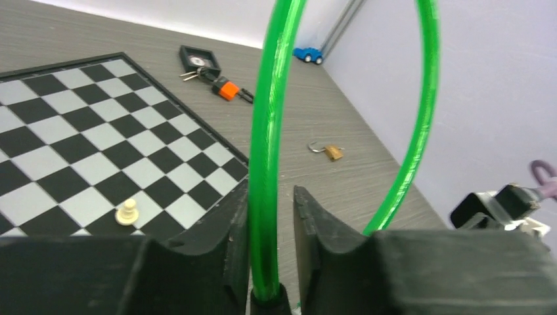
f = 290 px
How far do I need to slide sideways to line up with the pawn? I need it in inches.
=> It's 6.1 in left.
